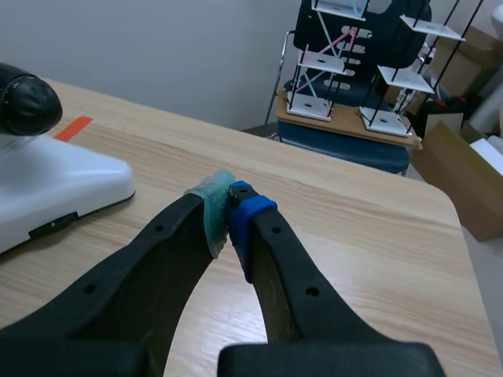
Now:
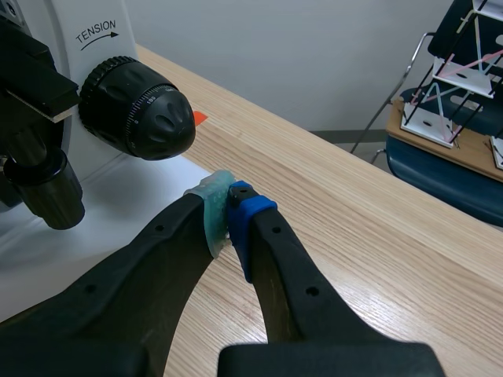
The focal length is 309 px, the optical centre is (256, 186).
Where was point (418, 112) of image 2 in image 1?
[298, 97]
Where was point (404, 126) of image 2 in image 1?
[289, 110]
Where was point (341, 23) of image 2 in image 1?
[217, 33]
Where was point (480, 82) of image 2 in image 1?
[337, 64]
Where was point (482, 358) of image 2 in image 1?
[326, 238]
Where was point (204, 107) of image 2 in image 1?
[88, 111]
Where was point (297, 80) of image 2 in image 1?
[192, 89]
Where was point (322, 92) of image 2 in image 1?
[218, 96]
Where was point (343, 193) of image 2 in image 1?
[216, 155]
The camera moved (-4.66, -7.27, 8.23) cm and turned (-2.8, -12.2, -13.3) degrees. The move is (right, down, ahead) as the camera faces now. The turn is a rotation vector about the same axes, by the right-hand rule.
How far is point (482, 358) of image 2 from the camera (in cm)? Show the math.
Same point in image 1: (326, 238)
Lens distortion: small
With the camera's turn undone = (326, 238) rotated by (2.8, 12.2, 13.3) degrees = (385, 249)
Shift in y = 249 − 358 = -109 px
Pixels from centre = 249 − 186 = 63 px
Depth = (focal length × move down − pixels from centre × move ahead) / shift = (309 × (-7.27) − 63 × 8.23) / (-109) = (-2246.43 − 518.49) / (-109) = -2764.92 / (-109) = 25.4 cm
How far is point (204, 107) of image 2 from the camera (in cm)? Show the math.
Same point in image 1: (88, 111)
Lens distortion: small
With the camera's turn undone = (88, 111) rotated by (2.8, 12.2, 13.3) degrees = (184, 74)
Shift in y = 74 − 107 = -33 px
Pixels from centre = 74 − 186 = -112 px
Depth = (focal length × move down − pixels from centre × move ahead) / shift = (309 × (-7.27) − (-112) × 8.23) / (-33) = (-2246.43 − (-921.76)) / (-33) = -1324.67 / (-33) = 40.1 cm
